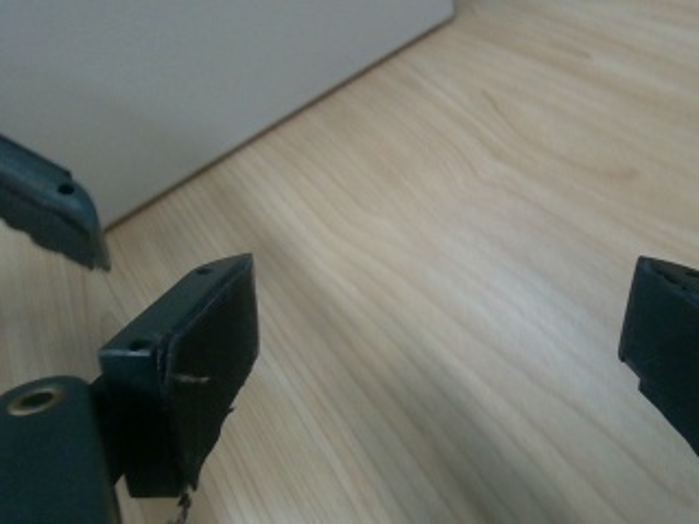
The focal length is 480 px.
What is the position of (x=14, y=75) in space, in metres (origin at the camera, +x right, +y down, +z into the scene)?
(-0.141, -0.079, 0.213)

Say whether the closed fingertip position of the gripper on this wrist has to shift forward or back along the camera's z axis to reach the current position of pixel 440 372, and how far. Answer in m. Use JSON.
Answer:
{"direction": "forward", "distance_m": 0.061}

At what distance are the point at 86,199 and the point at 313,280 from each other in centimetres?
11.0

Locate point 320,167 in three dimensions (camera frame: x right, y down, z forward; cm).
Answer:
(-1.5, -5.1, 25.8)

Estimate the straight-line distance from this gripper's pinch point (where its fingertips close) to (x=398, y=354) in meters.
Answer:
0.075

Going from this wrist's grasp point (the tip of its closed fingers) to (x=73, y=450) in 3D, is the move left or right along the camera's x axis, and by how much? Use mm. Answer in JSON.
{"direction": "left", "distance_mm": 49}

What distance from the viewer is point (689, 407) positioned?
7.3 centimetres

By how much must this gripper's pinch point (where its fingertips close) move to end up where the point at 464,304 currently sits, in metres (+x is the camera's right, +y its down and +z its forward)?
(0.027, 0.010, 0.074)

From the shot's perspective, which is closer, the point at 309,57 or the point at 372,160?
the point at 372,160

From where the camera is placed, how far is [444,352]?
0.576 ft

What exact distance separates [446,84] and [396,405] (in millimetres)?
189

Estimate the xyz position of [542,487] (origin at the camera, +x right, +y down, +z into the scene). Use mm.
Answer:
(59, 69, 140)

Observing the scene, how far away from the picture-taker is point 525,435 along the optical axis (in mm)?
150

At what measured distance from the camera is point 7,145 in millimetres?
117

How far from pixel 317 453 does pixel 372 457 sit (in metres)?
0.020

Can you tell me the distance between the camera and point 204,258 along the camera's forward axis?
0.789 ft

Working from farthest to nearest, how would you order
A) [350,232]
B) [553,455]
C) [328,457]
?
[350,232], [328,457], [553,455]

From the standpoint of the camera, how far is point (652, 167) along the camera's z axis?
197 millimetres

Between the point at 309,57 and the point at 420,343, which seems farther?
the point at 309,57

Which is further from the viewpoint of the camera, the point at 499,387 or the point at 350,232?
the point at 350,232

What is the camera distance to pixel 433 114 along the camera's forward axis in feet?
0.847

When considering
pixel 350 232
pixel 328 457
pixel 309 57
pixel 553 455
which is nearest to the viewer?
pixel 553 455

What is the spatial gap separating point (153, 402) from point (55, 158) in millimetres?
219

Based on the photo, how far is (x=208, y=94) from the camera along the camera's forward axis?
25.8 cm

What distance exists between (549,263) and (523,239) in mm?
16

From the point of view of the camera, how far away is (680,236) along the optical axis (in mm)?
174

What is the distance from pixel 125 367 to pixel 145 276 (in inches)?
7.64
